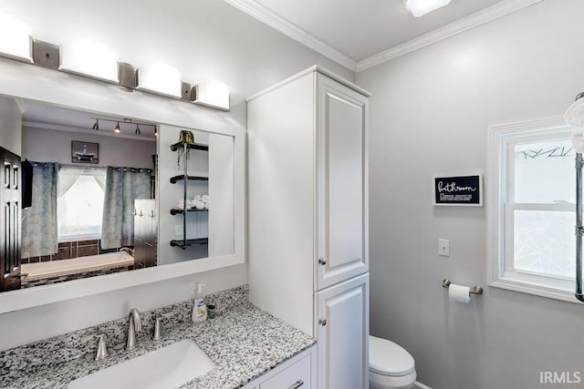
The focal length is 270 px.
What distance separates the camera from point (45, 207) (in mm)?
1062

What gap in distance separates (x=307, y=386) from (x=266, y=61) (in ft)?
6.19

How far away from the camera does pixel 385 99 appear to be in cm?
227

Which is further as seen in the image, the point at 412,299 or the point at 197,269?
the point at 412,299

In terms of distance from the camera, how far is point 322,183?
1314 millimetres

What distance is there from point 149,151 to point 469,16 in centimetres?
217

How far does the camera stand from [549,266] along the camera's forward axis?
63.7 inches

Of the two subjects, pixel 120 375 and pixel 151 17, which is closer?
pixel 120 375

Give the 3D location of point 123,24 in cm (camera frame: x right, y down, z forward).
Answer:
(-78, -79, 125)

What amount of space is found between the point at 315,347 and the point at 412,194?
4.52 ft

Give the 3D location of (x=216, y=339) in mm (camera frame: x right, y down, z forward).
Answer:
(-356, 686, 1273)

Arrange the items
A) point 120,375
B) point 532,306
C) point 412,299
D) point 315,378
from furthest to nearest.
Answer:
point 412,299 > point 532,306 > point 315,378 > point 120,375

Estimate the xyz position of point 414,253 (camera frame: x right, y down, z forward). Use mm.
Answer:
(951, 460, 2088)

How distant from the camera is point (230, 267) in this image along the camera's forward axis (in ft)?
5.31

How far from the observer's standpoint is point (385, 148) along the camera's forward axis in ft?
7.42

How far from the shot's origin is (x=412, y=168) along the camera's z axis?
2100mm

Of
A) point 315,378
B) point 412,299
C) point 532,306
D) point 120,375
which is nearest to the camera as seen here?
point 120,375

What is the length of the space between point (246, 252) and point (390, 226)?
122 centimetres

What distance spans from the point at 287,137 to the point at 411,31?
4.51 ft

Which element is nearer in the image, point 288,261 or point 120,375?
point 120,375

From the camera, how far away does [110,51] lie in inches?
46.1

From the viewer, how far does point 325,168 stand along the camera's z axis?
1.33m

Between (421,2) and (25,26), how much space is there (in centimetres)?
179
